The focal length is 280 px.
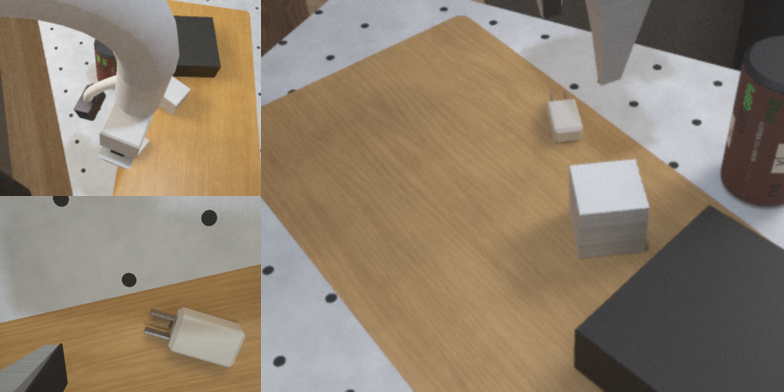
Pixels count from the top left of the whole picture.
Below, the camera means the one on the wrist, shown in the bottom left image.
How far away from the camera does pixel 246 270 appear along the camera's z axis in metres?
0.161

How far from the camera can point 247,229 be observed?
15.4cm

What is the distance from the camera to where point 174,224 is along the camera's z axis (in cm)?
16.0

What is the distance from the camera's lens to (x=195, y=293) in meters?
0.169

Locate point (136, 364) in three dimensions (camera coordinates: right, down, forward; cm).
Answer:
(0.4, 4.7, 18.9)

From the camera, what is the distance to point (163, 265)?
167mm

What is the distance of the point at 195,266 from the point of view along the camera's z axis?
0.165 meters

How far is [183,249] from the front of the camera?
0.163 meters

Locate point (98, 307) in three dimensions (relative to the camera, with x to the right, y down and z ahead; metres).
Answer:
(-0.019, 0.008, 0.181)

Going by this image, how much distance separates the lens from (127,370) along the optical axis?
0.191m
